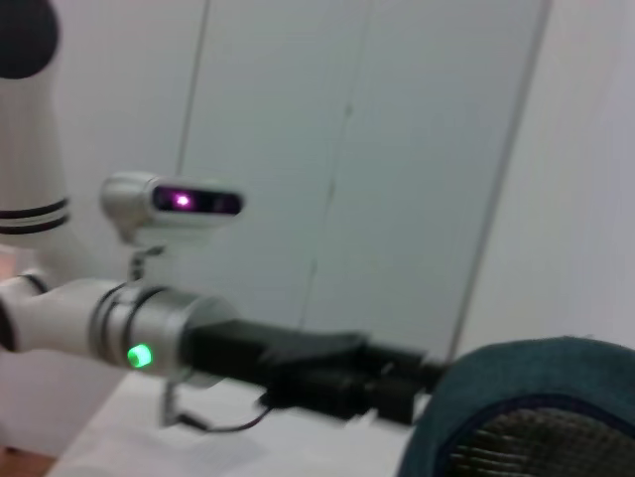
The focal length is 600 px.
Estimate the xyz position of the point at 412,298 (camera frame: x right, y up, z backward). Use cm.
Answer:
(16.3, -10.8, -111.4)

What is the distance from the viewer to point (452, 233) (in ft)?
3.60

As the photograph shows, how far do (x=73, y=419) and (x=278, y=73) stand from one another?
0.82 m

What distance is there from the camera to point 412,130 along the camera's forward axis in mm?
1067

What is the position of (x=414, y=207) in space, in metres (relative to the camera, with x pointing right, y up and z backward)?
(0.163, 0.060, -1.089)

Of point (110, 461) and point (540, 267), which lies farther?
point (540, 267)

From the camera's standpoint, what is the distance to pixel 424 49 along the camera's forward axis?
1.04m

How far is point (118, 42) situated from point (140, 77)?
6.6 centimetres

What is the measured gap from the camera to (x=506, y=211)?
1.01m

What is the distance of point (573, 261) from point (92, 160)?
2.662 feet

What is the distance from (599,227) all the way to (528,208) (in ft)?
0.69

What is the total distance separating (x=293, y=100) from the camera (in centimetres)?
106.1

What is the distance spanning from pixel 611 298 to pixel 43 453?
114.6cm

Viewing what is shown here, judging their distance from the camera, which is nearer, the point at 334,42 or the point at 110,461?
the point at 110,461

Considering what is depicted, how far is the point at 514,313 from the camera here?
0.90 meters

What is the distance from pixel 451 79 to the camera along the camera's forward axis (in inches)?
41.40

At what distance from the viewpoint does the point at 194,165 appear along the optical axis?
1081 millimetres

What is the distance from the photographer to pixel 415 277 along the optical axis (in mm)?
1109

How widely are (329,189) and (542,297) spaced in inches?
16.59

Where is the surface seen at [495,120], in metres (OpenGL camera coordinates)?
(0.301, 0.210, -1.062)
